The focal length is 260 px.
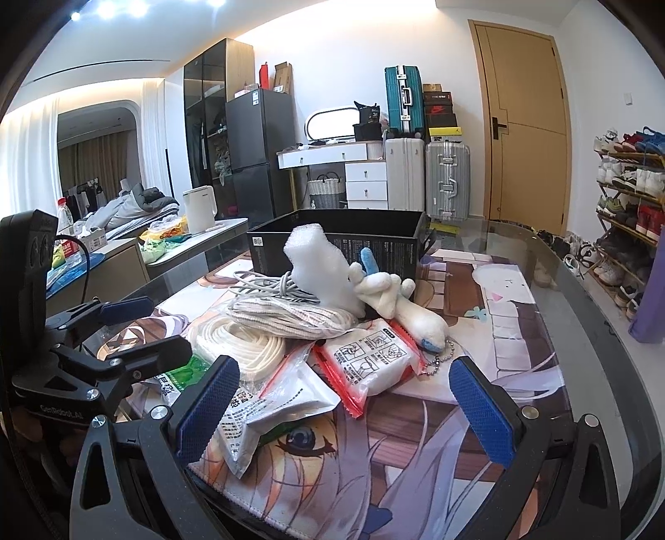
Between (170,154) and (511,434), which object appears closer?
(511,434)

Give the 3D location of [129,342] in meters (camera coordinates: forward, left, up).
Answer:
(0.195, 0.231, -0.058)

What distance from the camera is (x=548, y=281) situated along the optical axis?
265 mm

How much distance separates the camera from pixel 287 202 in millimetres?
2370

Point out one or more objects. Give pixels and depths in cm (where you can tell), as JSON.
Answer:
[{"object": "plush toy", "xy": [399, 299], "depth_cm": 18.8}, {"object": "red-edged white pack", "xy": [373, 357], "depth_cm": 14.9}, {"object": "shoe rack", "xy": [628, 199]}]

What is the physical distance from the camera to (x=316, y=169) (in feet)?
7.63

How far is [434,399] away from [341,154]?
2.06 meters

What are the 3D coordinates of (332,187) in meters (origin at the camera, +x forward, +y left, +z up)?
(2.060, 0.114, 0.855)

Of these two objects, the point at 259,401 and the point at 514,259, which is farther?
the point at 514,259

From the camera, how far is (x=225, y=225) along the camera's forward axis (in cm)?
109.5

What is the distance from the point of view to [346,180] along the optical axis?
76.78 inches

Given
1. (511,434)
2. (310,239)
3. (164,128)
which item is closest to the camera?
(511,434)

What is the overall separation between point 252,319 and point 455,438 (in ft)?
0.50

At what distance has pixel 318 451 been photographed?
115mm

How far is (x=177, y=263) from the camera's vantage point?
31.05 inches

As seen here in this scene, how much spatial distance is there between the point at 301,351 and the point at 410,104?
2.00m

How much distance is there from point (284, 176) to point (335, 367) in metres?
2.46

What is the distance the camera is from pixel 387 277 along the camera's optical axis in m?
0.18
